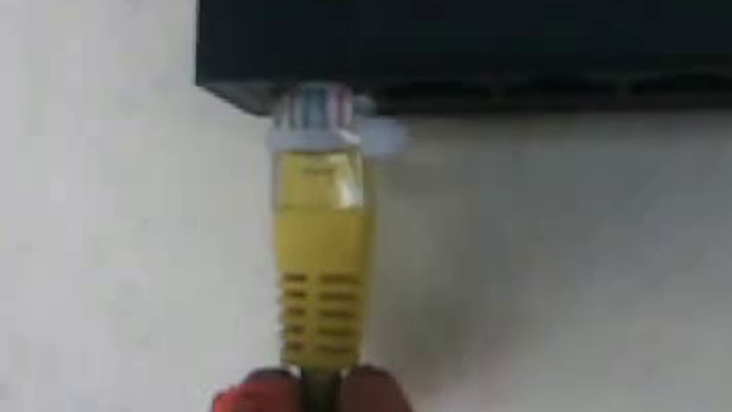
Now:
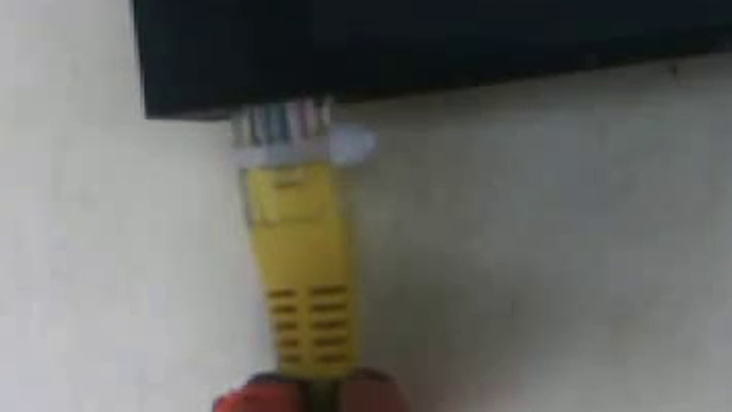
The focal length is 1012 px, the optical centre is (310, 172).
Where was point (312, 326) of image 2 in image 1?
moved
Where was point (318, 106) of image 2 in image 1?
moved
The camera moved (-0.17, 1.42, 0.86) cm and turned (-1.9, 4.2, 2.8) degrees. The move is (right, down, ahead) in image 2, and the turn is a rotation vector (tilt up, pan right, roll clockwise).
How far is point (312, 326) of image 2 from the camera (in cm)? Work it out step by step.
Same point in image 1: it moved, so can't triangulate
Depth ≈ 11.2 cm
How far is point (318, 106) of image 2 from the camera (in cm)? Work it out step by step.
Same point in image 1: it moved, so can't triangulate
Depth ≈ 10.7 cm
